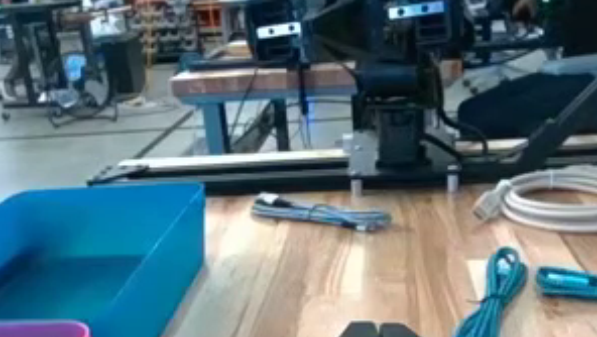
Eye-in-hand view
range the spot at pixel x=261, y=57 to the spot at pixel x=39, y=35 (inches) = 196.1
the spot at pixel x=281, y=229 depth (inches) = 26.0
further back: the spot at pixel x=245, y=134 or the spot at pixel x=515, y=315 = spot at pixel x=245, y=134
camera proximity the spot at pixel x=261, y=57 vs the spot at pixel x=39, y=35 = spot at pixel x=261, y=57
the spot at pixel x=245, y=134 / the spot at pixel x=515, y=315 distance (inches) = 62.6
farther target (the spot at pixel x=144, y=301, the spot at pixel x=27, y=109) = spot at pixel x=27, y=109
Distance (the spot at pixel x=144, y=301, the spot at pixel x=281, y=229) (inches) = 9.5
